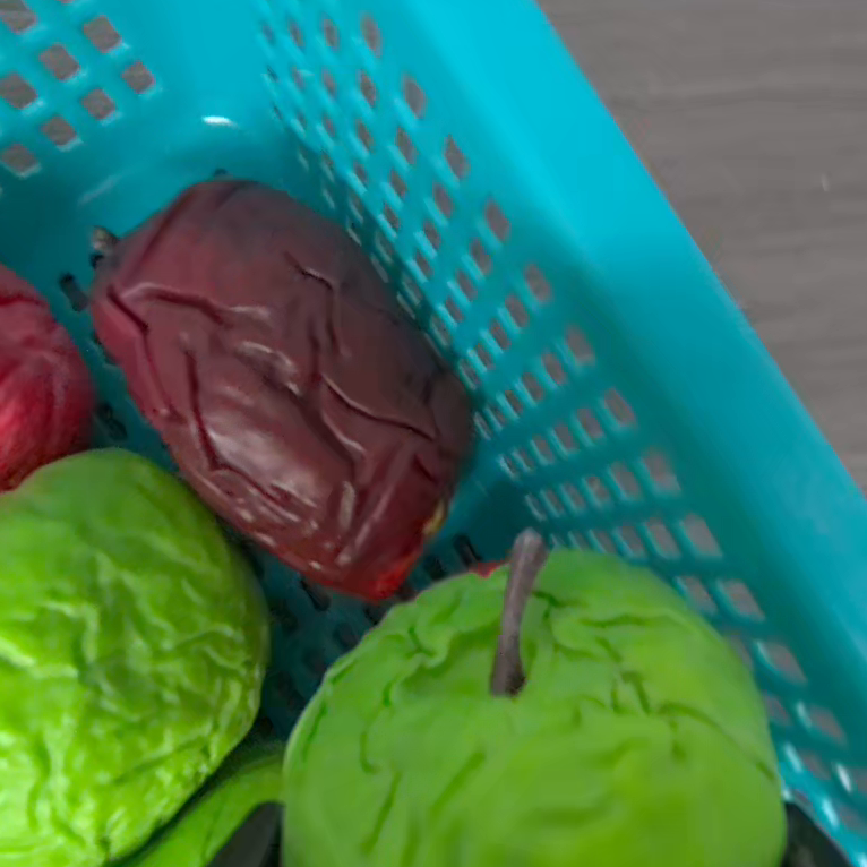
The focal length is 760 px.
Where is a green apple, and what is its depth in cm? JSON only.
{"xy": [535, 826], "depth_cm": 7.1}
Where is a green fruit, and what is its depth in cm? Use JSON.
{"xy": [29, 694], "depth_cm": 12.2}
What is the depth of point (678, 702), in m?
0.08
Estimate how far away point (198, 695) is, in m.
0.14
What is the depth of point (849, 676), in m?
0.10
